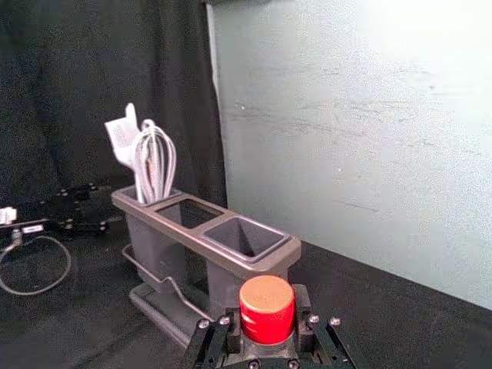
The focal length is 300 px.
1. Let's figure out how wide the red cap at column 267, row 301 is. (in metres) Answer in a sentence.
Side to side, the width of the red cap at column 267, row 301 is about 0.025 m.
